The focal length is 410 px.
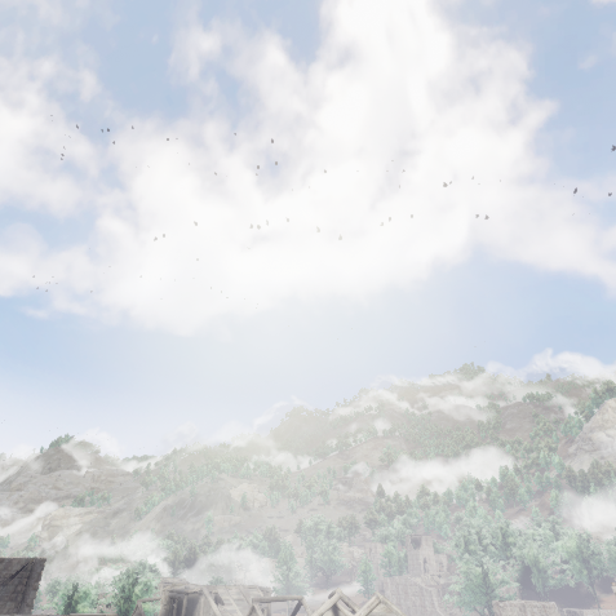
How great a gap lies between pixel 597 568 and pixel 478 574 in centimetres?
2120

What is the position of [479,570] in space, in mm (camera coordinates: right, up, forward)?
(23586, -35885, 62258)

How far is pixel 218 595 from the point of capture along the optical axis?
2198 inches

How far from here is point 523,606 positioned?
4678 centimetres

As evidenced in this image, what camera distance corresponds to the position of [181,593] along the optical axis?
49.8 metres

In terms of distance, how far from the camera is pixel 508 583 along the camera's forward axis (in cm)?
6132

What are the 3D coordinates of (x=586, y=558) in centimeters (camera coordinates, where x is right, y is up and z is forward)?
(4305, -3828, 7004)

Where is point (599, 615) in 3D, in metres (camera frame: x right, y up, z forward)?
(39.84, -41.64, 62.77)

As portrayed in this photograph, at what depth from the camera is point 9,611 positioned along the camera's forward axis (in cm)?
2953

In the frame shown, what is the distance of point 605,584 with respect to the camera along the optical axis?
258 feet

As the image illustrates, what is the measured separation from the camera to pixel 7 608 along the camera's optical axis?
29506 mm

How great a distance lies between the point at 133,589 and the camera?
70.1 metres

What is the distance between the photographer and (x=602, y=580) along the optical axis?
7894 centimetres
